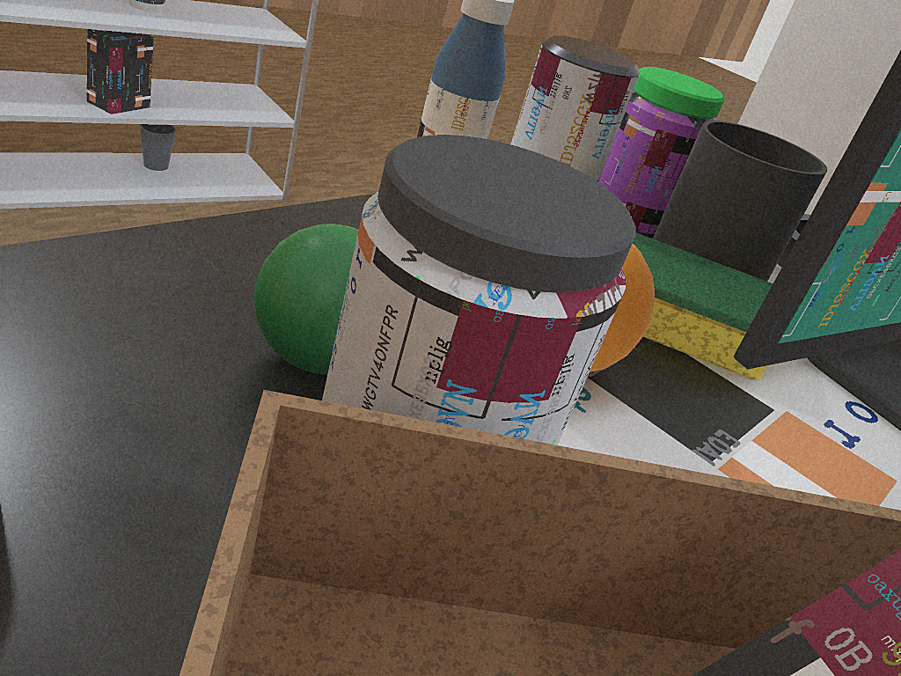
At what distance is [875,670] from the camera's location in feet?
0.456

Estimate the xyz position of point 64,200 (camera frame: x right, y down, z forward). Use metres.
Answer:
(-0.772, -0.276, 1.595)

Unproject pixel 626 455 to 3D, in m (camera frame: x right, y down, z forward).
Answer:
(0.082, 0.054, 0.369)

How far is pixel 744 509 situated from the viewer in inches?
9.79

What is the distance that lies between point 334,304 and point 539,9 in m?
4.181

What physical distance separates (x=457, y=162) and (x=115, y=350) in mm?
180

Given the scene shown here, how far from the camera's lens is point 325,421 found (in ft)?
0.743

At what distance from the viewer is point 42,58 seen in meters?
2.215

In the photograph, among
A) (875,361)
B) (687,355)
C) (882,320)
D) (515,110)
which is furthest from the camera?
(515,110)

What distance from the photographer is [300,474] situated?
0.779 feet

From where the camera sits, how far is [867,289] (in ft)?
1.013

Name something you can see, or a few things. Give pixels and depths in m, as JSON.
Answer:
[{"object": "jar", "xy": [479, 288], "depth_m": 0.224}]

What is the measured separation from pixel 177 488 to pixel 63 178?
1.601 meters

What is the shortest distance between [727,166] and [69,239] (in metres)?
0.376

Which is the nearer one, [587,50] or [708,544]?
[708,544]

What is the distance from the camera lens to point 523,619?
27.4 centimetres

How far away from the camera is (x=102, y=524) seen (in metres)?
0.266

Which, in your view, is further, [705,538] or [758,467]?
[758,467]
